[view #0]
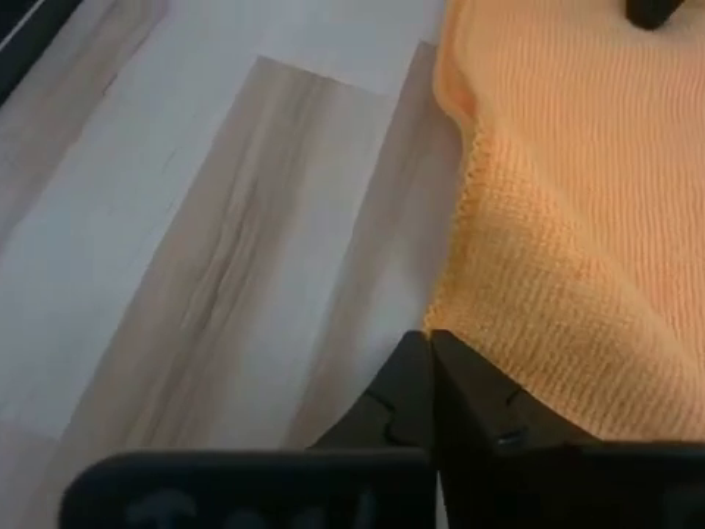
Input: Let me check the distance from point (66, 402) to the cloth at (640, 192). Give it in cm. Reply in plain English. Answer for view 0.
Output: The vector from point (66, 402) to the cloth at (640, 192) has a length of 15.6cm.
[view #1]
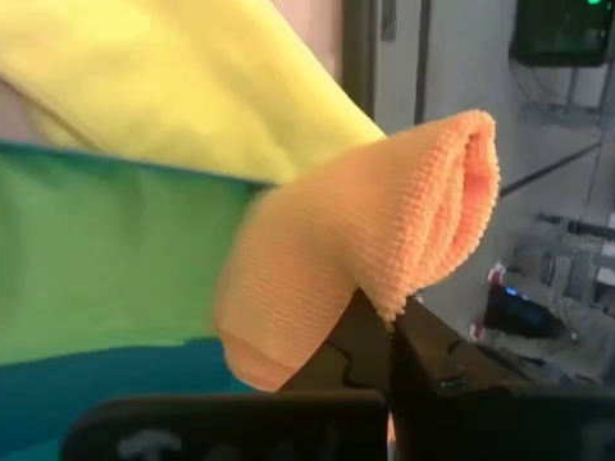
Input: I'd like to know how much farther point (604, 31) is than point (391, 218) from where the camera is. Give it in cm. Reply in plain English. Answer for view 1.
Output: The difference in camera distance, point (604, 31) minus point (391, 218), is 192.8cm.
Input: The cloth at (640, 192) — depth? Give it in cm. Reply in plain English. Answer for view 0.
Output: In camera coordinates, the cloth at (640, 192) has a depth of 13.5cm.
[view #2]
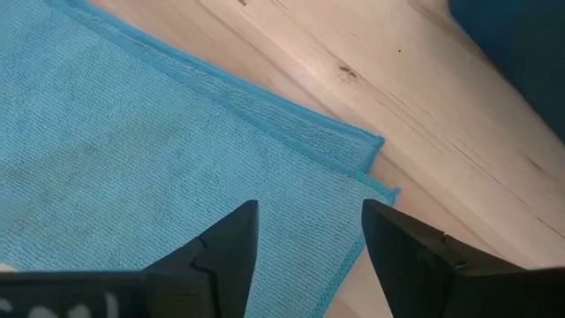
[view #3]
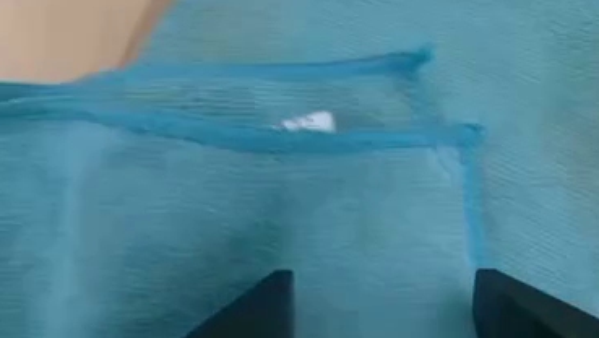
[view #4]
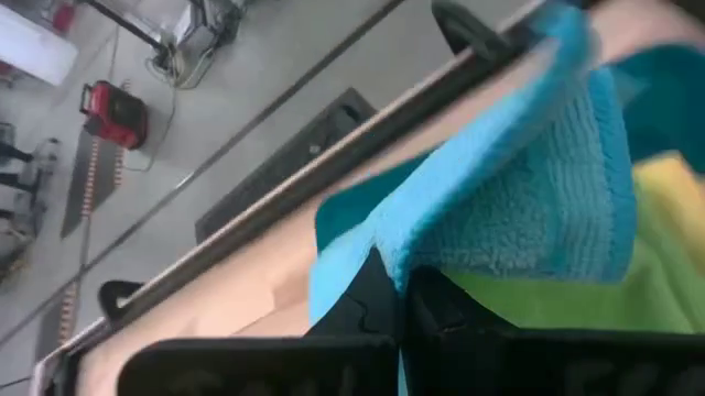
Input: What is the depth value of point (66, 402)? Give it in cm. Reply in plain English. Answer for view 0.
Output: The distance from the camera to point (66, 402) is 10.1cm.
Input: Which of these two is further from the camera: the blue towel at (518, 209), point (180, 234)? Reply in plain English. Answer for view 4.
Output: Of the blue towel at (518, 209) and point (180, 234), the one with the larger depth is point (180, 234).
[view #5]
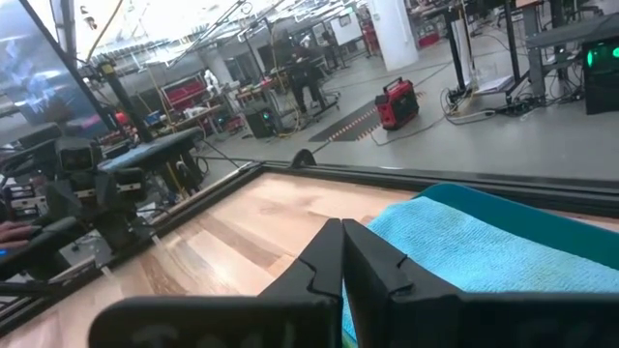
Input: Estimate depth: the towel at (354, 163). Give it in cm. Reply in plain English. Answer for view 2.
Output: The camera sees the towel at (354, 163) at a depth of 16.2cm.
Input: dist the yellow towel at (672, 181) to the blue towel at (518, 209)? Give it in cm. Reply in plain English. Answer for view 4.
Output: The straight-line distance between the yellow towel at (672, 181) and the blue towel at (518, 209) is 14.9cm.
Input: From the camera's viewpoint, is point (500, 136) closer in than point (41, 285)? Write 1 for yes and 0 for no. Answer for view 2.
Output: 0
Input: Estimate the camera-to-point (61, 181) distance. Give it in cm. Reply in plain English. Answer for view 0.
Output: Point (61, 181) has a depth from the camera of 11.9cm.
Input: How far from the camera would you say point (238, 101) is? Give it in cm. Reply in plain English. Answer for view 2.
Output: Along the camera's viewing axis, point (238, 101) is 16.4cm out.
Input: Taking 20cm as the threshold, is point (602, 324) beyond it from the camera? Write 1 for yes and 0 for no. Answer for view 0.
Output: 0
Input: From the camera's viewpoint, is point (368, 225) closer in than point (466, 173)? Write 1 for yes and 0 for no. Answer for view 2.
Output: 1
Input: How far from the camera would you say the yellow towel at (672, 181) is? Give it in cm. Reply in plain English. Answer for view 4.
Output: Along the camera's viewing axis, the yellow towel at (672, 181) is 19.0cm out.
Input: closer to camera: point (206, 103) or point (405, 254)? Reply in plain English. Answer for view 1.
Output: Comparing point (206, 103) with point (405, 254), the nearer to the camera is point (405, 254).
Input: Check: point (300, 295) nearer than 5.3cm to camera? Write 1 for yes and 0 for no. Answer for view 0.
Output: 0
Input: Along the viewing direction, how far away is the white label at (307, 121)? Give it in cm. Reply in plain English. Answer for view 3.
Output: From the lens, the white label at (307, 121) is about 13.4cm away.
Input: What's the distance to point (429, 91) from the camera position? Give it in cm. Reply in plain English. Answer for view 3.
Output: Along the camera's viewing axis, point (429, 91) is 13.9cm out.
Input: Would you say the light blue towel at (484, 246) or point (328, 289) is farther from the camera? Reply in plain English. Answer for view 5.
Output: Ranking the light blue towel at (484, 246) and point (328, 289) by depth, the farther comes out as the light blue towel at (484, 246).
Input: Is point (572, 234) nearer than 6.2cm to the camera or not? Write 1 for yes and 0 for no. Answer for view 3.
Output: 0
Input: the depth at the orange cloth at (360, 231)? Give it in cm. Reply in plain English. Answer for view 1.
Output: Seen from the camera, the orange cloth at (360, 231) lies at a depth of 10.5cm.
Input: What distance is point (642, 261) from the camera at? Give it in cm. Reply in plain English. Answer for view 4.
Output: Point (642, 261) has a depth from the camera of 17.7cm.
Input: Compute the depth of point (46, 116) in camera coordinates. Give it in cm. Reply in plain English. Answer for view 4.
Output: The camera sees point (46, 116) at a depth of 415.8cm.
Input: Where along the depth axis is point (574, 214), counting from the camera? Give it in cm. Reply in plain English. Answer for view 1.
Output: The camera is separated from point (574, 214) by 388.4cm.
